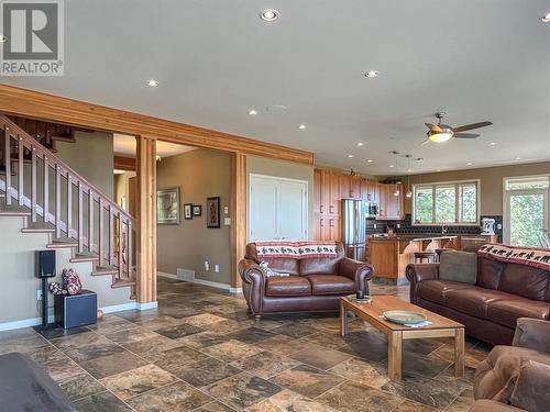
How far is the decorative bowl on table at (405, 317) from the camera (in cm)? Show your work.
Opposite edges: (383, 317), (427, 319)
True size ≈ 36.5 cm
Size in the image = √((427 - 383)² + (319 - 317)²) = 44 px
Focal length ≈ 360 px
Depth = focal length × true size / size in the image = 360 × 36.5 / 44 = 298.6 cm
